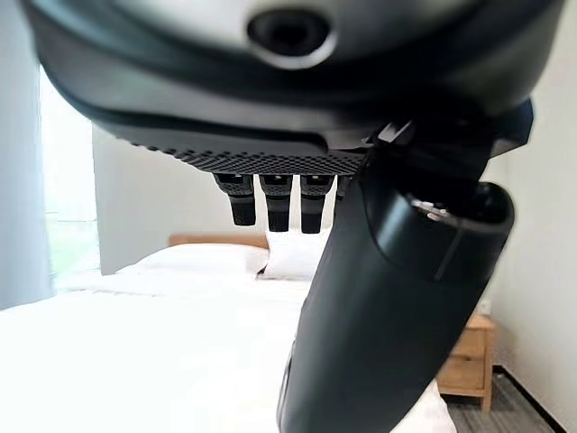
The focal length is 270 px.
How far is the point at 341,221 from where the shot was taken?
10.6cm

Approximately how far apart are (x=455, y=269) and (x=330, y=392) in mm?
75

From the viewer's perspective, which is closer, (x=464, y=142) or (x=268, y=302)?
(x=464, y=142)

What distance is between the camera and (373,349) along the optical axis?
0.335 ft

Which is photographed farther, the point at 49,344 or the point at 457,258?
the point at 49,344

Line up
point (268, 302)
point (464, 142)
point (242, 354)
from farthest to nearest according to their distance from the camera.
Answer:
1. point (268, 302)
2. point (242, 354)
3. point (464, 142)

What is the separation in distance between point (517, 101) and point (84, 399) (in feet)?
2.149

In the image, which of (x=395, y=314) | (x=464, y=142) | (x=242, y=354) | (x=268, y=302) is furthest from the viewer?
(x=268, y=302)

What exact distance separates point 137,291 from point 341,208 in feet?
3.862

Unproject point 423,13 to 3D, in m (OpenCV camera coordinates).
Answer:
(0.021, -0.037, 0.046)

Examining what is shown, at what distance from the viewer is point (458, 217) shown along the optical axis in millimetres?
79

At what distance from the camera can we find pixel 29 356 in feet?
1.933

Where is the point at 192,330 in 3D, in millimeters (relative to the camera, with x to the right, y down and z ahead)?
(-277, 264, 709)

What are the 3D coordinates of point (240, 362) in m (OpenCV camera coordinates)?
(-0.121, 0.272, 0.558)

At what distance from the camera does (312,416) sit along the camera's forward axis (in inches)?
5.04

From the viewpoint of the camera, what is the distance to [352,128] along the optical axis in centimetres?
6.5

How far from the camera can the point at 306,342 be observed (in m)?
0.125

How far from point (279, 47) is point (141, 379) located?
0.626 metres

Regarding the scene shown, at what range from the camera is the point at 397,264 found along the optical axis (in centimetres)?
8.8

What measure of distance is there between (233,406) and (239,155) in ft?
1.565

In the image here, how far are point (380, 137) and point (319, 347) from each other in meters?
0.087

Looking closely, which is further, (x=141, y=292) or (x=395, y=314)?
(x=141, y=292)

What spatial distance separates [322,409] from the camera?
124mm
